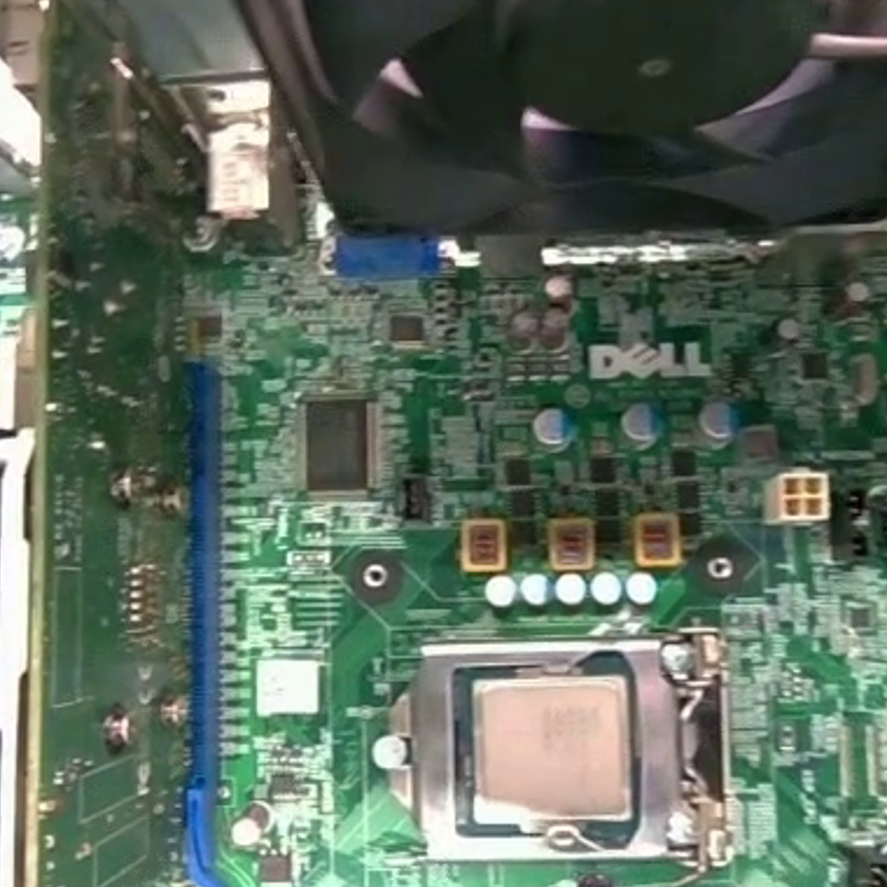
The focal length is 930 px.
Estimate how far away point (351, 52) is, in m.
0.119
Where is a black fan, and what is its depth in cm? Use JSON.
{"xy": [470, 94], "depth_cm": 13.2}
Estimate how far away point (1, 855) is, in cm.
13.0
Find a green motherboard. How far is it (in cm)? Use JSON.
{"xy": [479, 463], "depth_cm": 20.5}
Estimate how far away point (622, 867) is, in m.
0.197
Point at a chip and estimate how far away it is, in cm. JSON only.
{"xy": [339, 444], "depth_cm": 20.4}
